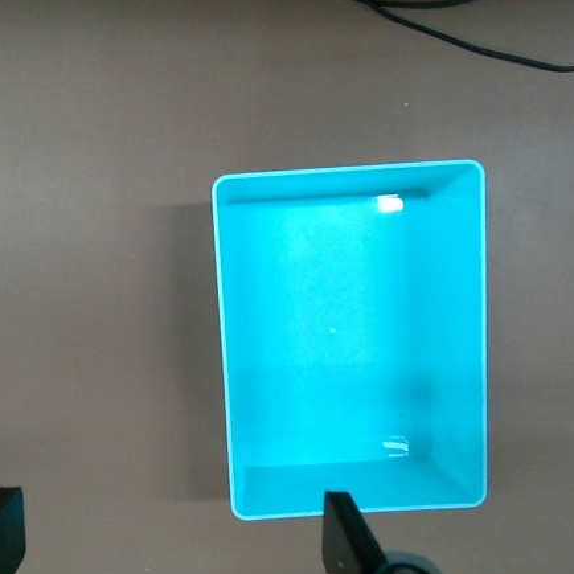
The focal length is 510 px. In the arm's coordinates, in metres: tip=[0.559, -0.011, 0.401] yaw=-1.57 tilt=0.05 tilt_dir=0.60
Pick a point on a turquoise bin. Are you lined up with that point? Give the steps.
Turquoise bin: at (351, 267)
Spot straight below the gripper: (209, 344)
Offset right in the image ≈ 0.153 m
Offset up in the image ≈ 0.081 m
Image right, in the arm's axes = (cos(yaw), sin(yaw)) = (cos(-1.57), sin(-1.57)) = (0.001, -1.000)
Image up, in the arm's axes = (-sin(yaw), cos(yaw)) = (1.000, 0.001)
Move = offset right × image right + offset up × image up = 0.153 × (0.001, -1.000) + 0.081 × (1.000, 0.001) = (0.081, -0.153) m
New position = tip + move = (0.559, -0.011) + (0.081, -0.153) = (0.640, -0.164) m
Distance to move = √(0.081² + (-0.153)²) = 0.173 m
Lined up (within 0.02 m)? 0.173 ≥ 0.02, so no
